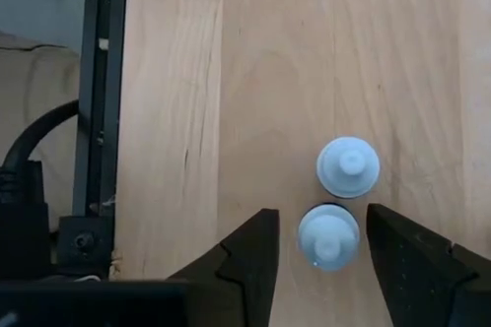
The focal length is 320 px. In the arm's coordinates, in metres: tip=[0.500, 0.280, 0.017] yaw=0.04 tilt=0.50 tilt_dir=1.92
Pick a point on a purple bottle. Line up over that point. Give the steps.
Purple bottle: pixel (328, 237)
Spot straight below the gripper: (323, 214)
Error right in the picture ≈ 0.004 m
Error up in the picture ≈ -0.004 m
Picture right, in the arm's axes = (cos(yaw), sin(yaw)) = (cos(0.04), sin(0.04)) = (0.999, 0.040)
Picture up, in the arm's axes = (-sin(yaw), cos(yaw)) = (-0.040, 0.999)
Move = error right × picture right + error up × picture up = 0.004 × (0.999, 0.040) + (-0.004) × (-0.040, 0.999) = (0.004, -0.004) m
Goal = tip + move = (0.500, 0.280) + (0.004, -0.004) = (0.504, 0.276) m
Length of the move = √(0.004² + (-0.004)²) = 0.006 m
Lined up before the move (within 0.02 m)? 0.006 < 0.02, so yes
